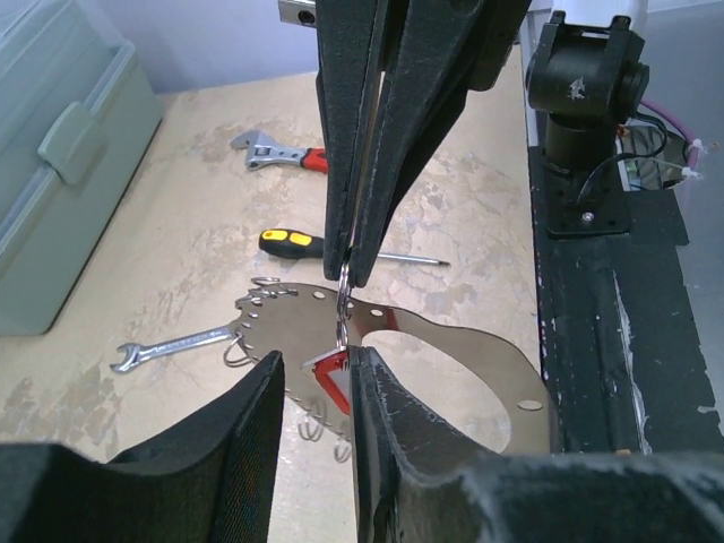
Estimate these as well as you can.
A string stretched from the spot at pixel x=683, y=346 to the spot at pixel x=697, y=292 would measure 5.2 centimeters.
Measured from the camera, the spot at pixel x=333, y=97 is 12.0 centimeters away.
The Euclidean distance from the spot at pixel x=153, y=126 to the spot at pixel x=307, y=59 measures 26.0 centimeters.
The spot at pixel x=153, y=126 appears at a camera distance of 72.0 centimeters.
The spot at pixel x=186, y=306 is at a depth of 51.5 centimeters.
The distance between the camera and the spot at pixel x=697, y=292 comes out to 39.1 centimeters.
The photo places the spot at pixel x=683, y=346 at a depth of 37.0 centimeters.
The estimated depth of the spot at pixel x=104, y=155 from the camera is 61.0 centimeters.
